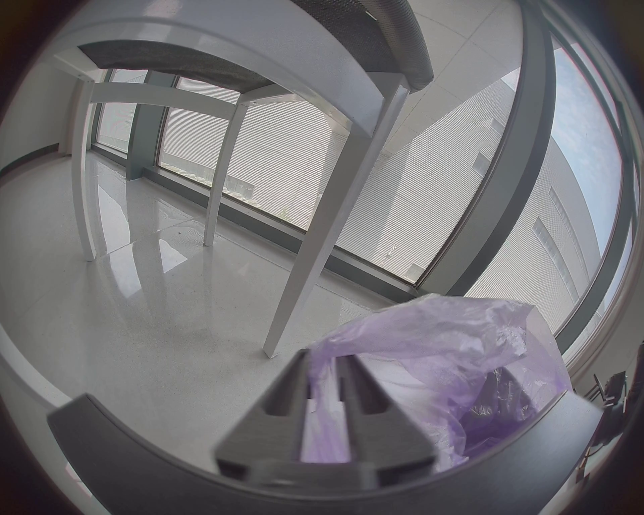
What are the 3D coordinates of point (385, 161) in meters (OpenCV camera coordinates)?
(0.202, -0.306, 0.488)

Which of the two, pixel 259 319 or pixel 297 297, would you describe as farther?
pixel 259 319

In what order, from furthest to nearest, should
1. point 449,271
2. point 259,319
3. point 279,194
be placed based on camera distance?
point 279,194, point 449,271, point 259,319

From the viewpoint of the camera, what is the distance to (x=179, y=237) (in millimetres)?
427

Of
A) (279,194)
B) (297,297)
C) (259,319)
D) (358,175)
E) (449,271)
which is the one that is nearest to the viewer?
(358,175)

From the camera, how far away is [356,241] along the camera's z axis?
2.055 ft

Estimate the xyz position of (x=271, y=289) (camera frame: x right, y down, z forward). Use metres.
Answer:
(-0.126, 0.079, 0.430)

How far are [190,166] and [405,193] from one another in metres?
0.905

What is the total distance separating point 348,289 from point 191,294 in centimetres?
44.5

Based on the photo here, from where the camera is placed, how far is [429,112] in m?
0.386

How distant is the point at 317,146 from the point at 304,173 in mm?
103

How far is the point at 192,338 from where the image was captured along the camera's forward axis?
0.793 feet

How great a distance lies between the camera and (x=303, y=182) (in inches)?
22.59

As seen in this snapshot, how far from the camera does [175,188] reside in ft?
2.004

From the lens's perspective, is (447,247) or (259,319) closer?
(259,319)

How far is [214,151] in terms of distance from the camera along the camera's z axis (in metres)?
0.571

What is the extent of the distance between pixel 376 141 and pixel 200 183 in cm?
82.5

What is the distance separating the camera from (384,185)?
1.709 ft

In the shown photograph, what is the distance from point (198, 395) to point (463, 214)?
32.30 inches

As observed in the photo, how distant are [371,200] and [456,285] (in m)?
0.382

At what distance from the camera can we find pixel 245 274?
1.413ft

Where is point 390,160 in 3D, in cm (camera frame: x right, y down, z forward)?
(22.0, -30.8, 48.3)
